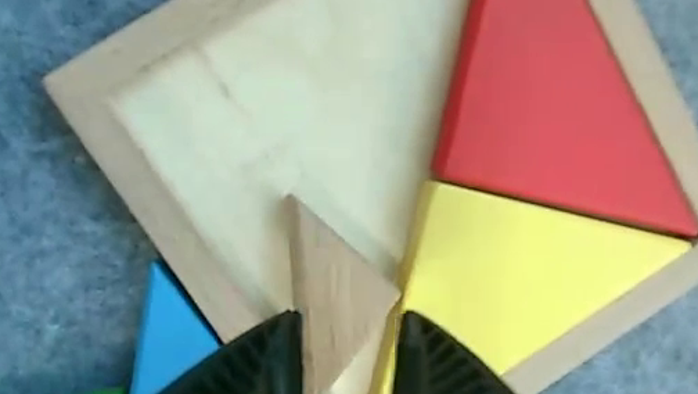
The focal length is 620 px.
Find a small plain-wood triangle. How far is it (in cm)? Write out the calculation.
Pixel: (335, 294)
Endpoints: (294, 305), (399, 294)
Apparent size = √((399 − 294)² + (305 − 294)²) = 106 px
Physical size ≈ 2.4 cm
Depth = focal length × physical size / apparent size = 620 × 2.4 / 106 = 14.0 cm
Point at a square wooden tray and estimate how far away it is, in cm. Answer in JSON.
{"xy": [150, 179], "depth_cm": 13.3}
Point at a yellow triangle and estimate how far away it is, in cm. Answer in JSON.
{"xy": [536, 275], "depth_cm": 15.2}
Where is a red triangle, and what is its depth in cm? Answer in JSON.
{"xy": [551, 89], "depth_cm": 14.5}
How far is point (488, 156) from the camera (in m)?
0.14
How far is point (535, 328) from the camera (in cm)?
15.4
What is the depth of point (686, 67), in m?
0.16
